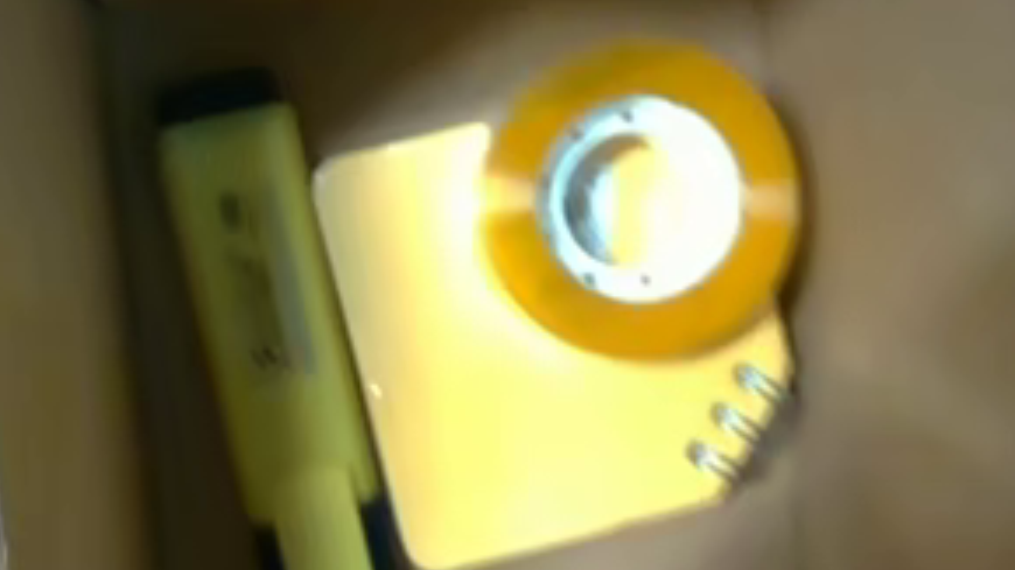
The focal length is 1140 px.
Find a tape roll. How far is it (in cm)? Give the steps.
Pixel: (638, 218)
Edge pixels: (484, 201), (799, 201)
Span in pixels = 799 - 484 = 315 px
Physical span ≈ 5.5 cm
Distance from the camera = focal length * physical span / span in pixels = 1140 * 5.5 / 315 = 19.9 cm
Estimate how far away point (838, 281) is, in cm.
20.7
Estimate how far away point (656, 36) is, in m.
0.222
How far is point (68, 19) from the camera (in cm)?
18.6
